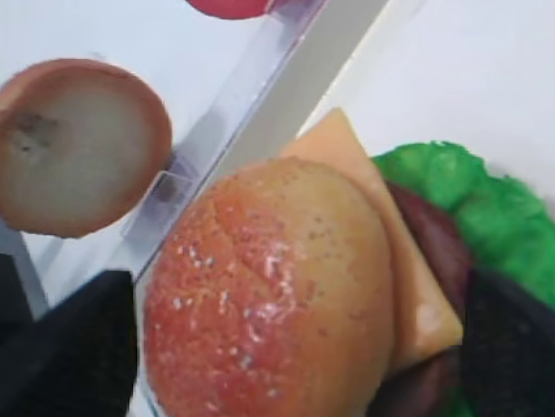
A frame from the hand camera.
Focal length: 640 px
The point at (65, 187) — depth, in m? Number only.

0.325

From this vantage point, how far off is the point at (366, 114), in m? Number only.

0.277

Checking: how far is the point at (22, 127) from my camera right now, in m? Number only.

0.299

How much further away from here is the point at (81, 152) than the point at (294, 331), in m? Number only.

0.150

